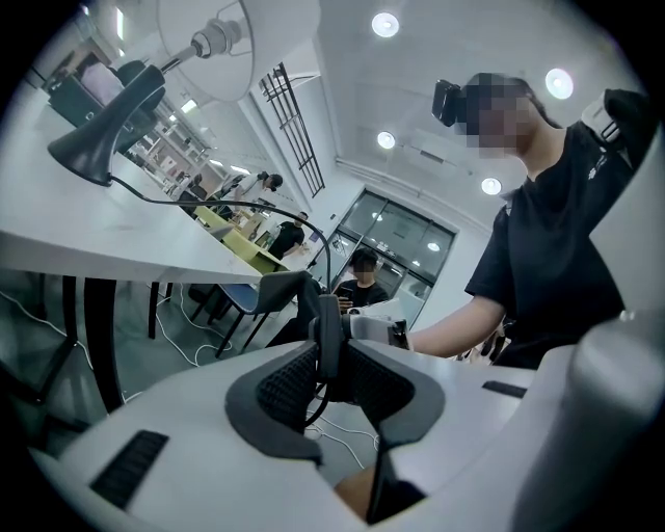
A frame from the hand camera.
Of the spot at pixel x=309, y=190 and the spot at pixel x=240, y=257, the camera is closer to the spot at pixel x=240, y=257.
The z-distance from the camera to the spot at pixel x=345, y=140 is 4.32 m.
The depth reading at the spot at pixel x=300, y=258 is 4.58 m.
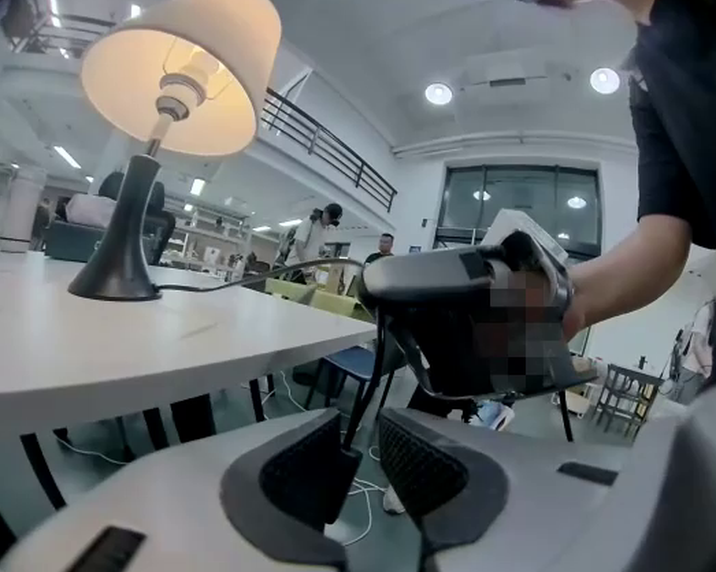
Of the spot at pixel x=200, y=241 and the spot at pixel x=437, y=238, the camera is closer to the spot at pixel x=200, y=241.
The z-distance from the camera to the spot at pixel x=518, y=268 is 0.13 m.
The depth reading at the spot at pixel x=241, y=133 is 0.21 m.
